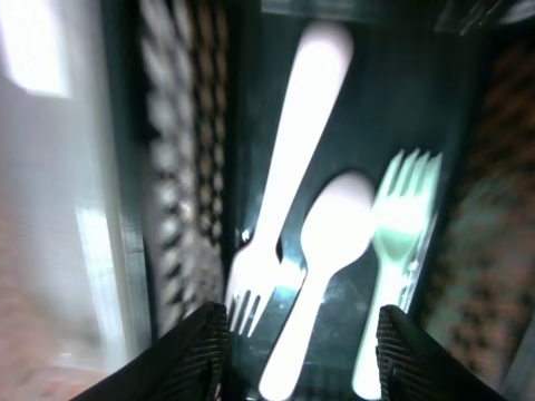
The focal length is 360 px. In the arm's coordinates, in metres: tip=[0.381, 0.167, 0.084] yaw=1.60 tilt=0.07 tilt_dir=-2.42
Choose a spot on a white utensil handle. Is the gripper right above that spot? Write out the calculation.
White utensil handle: pixel (323, 54)
Spot straight below the gripper: (309, 204)
Error right in the image ≈ 0.005 m
Error up in the image ≈ 0.069 m
Image right, in the arm's axes = (cos(yaw), sin(yaw)) = (cos(1.60), sin(1.60)) = (-0.029, 1.000)
Image up, in the arm's axes = (-sin(yaw), cos(yaw)) = (-1.000, -0.029)
Move = error right × image right + error up × image up = 0.005 × (-0.029, 1.000) + 0.069 × (-1.000, -0.029) = (-0.069, 0.003) m
New position = tip + move = (0.381, 0.167) + (-0.069, 0.003) = (0.312, 0.170) m
Distance to move = √((-0.069)² + 0.003²) = 0.069 m
Lined up (within 0.02 m)? 0.069 ≥ 0.02, so no
